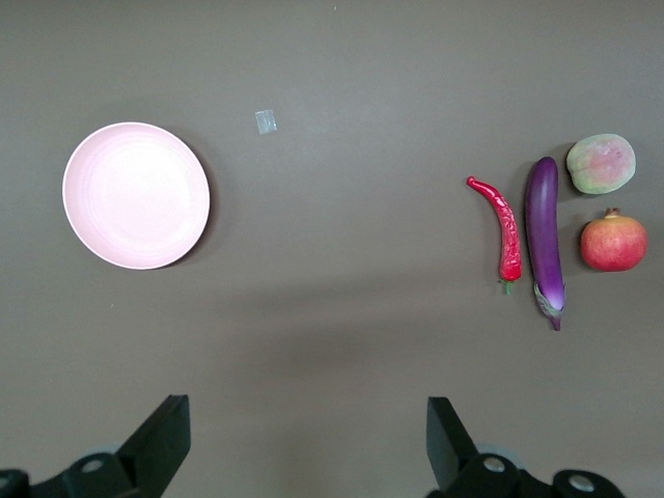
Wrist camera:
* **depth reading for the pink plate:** 55.9 centimeters.
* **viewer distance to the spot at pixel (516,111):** 55.4 centimeters.
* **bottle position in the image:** Not in this picture.
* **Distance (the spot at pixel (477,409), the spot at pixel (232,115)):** 56.4 centimeters.
